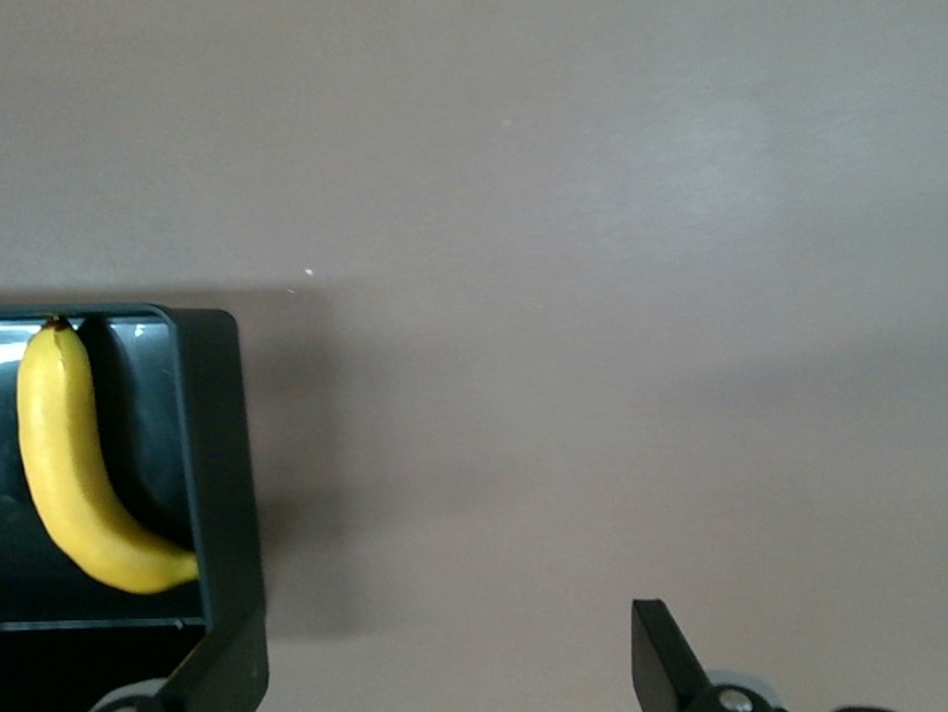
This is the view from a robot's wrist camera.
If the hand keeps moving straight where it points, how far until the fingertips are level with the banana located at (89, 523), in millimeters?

211

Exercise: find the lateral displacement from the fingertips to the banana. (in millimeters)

232 left

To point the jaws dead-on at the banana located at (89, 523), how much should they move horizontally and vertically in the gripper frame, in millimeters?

232 left / 47 down

